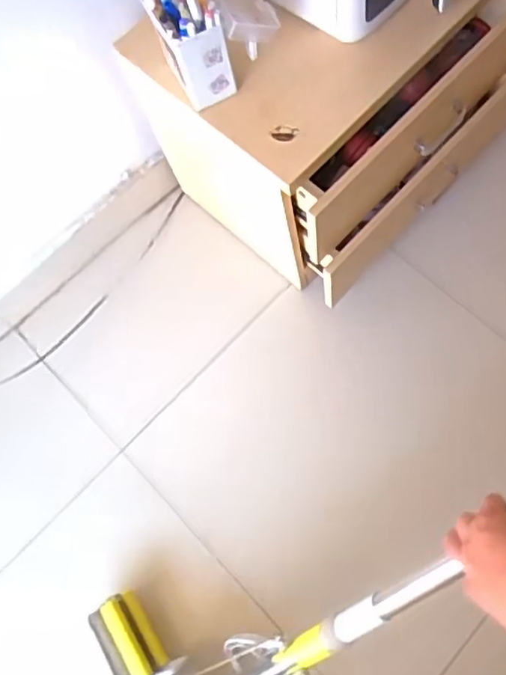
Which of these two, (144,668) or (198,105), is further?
(144,668)

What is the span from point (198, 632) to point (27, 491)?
0.377 metres

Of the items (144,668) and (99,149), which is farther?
(99,149)

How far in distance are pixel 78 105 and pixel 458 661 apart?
3.550 ft

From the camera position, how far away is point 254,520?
109.7cm

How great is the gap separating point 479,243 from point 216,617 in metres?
0.925

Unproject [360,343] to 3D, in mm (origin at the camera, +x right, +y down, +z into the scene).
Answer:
(215, 8, 1169)

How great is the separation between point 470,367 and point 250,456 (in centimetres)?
46.2

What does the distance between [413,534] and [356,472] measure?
149 millimetres

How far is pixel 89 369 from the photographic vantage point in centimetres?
114.7

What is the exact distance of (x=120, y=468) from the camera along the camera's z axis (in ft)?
3.579

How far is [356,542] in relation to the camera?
3.632 ft

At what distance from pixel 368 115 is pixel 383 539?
75.3 cm

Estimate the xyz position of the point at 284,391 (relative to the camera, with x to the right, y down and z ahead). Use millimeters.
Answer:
(66, 98, 1163)

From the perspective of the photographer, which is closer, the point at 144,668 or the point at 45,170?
the point at 144,668

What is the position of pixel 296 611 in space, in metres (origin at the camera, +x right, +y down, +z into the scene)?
(0.077, 0.444, 1.033)

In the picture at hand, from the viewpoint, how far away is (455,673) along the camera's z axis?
0.944 metres

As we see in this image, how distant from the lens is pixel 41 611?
1052 millimetres

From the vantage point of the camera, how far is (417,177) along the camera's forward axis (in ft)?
3.034

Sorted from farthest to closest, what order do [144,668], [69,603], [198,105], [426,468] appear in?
[426,468]
[69,603]
[144,668]
[198,105]

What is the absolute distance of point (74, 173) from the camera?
1083mm

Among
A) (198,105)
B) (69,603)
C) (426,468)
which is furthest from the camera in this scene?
(426,468)

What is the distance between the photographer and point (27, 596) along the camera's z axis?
106.7cm
